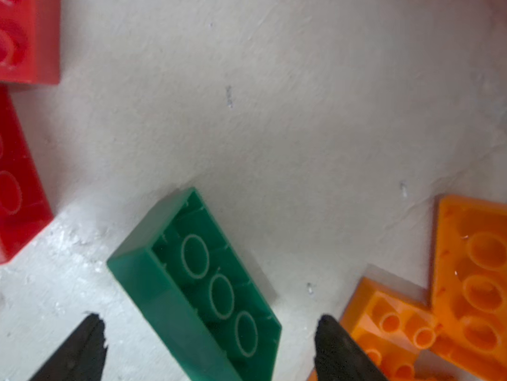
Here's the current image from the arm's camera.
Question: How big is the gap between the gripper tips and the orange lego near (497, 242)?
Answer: 10.8 centimetres

